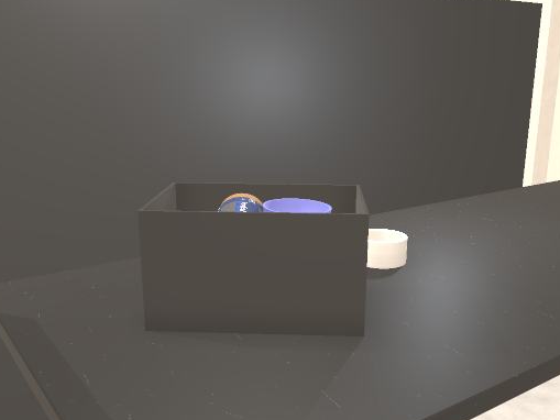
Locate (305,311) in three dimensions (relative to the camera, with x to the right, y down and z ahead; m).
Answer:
(0.034, 0.137, 0.810)

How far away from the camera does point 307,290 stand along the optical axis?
803 millimetres

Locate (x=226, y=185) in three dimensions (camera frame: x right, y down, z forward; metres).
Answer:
(-0.086, -0.039, 0.977)

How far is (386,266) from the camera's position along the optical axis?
3.571ft

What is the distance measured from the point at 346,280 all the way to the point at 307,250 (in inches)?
2.60

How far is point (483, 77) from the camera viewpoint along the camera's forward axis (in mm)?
1999

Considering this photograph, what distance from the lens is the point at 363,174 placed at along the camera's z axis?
1.776 m

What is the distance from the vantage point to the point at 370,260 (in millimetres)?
1092

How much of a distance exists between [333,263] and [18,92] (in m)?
0.776

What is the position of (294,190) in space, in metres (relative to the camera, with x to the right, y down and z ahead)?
(0.023, -0.030, 0.972)

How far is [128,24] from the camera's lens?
4.277 ft

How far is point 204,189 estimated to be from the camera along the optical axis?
3.219ft

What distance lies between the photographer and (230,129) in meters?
1.493

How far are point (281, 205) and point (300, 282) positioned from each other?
0.167 m

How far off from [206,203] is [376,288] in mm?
311

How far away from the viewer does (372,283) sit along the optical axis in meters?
1.016

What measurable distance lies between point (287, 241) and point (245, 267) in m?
0.067

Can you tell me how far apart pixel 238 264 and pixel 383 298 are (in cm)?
27.2
